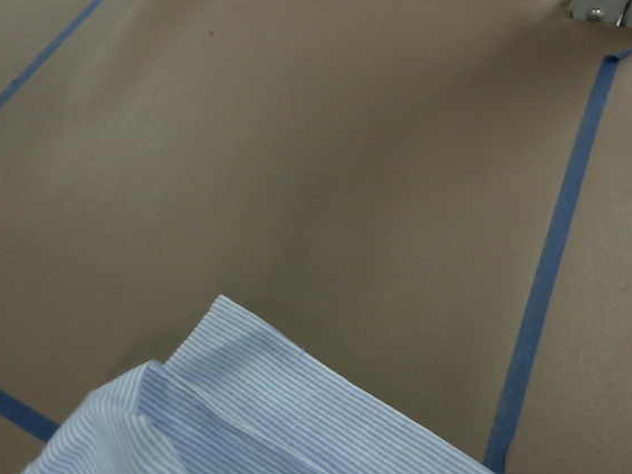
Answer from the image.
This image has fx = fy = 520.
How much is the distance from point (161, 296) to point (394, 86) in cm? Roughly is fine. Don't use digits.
Twenty centimetres

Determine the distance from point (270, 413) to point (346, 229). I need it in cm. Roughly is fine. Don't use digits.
Eleven centimetres

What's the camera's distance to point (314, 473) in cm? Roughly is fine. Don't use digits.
Twenty-three centimetres

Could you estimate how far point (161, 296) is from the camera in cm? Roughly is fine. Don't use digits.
Twenty-nine centimetres

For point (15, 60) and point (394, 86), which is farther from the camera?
Point (15, 60)

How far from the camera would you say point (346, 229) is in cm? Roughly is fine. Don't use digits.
Thirty centimetres

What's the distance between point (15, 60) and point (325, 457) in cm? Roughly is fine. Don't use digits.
Thirty-eight centimetres

